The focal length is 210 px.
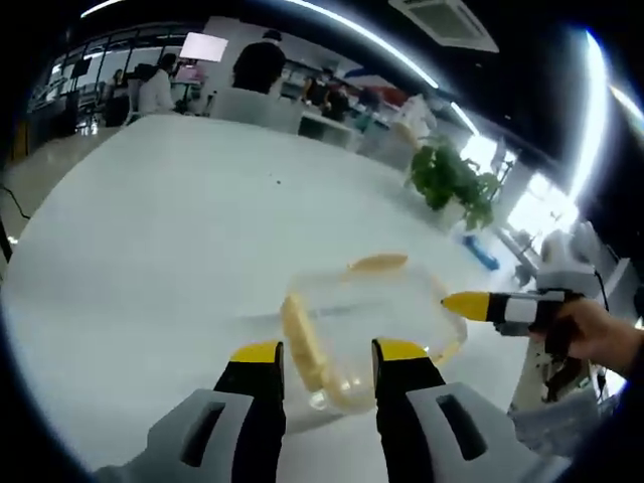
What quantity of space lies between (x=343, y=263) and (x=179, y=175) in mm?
348

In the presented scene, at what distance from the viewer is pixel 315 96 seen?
3.251 meters

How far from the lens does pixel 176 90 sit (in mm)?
1839

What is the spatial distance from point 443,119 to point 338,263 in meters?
5.473

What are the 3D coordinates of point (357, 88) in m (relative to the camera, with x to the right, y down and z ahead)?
(0.627, -3.315, 3.647)

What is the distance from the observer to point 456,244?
63.5 cm

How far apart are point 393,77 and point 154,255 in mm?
5015

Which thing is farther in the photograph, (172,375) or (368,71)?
(368,71)

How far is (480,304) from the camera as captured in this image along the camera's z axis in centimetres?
15.2

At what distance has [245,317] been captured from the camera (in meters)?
0.196

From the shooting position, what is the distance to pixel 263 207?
351 mm

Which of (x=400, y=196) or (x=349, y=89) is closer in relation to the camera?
(x=400, y=196)

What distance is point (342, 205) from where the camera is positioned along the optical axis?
481 mm

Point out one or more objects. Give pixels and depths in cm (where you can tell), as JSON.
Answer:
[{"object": "clear plastic container", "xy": [367, 313]}, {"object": "white table", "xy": [181, 232], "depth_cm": 23.5}, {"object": "potted plant", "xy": [453, 181], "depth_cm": 58.2}]

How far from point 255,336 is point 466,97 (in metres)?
4.873

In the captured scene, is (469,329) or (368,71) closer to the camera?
(469,329)

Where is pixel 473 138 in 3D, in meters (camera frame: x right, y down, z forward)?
(3.344, -2.425, 3.639)

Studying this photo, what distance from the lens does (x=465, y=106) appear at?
3.085 metres
